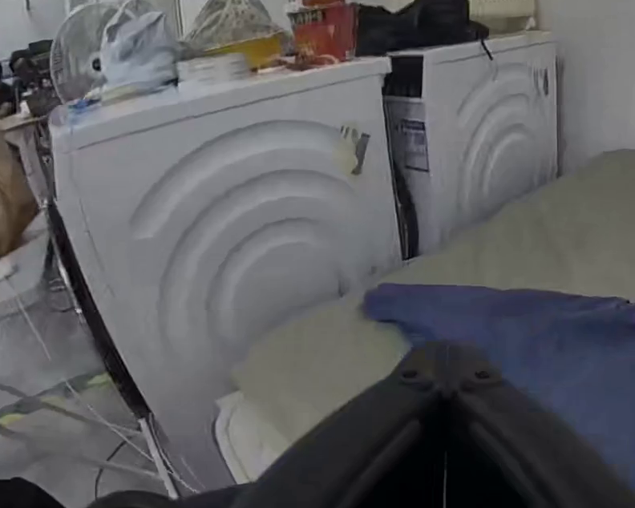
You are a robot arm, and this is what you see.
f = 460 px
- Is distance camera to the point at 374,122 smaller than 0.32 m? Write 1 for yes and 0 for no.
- 0
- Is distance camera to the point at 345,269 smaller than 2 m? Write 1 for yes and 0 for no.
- 1
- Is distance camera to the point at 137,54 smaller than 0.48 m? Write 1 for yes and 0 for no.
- 0
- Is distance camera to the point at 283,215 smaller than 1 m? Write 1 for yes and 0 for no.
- 1
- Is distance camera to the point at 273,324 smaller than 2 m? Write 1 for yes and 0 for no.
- 1
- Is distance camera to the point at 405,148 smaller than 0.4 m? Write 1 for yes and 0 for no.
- 0
